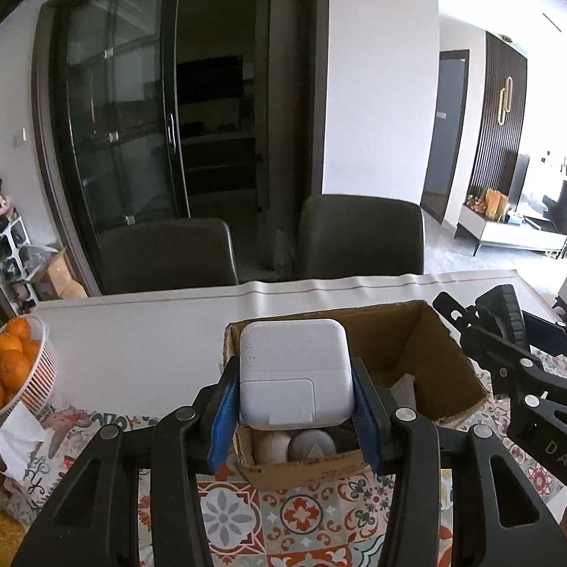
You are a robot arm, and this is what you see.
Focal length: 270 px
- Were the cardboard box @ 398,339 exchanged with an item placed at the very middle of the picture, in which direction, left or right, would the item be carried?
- right
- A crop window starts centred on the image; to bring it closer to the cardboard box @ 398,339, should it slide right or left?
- right
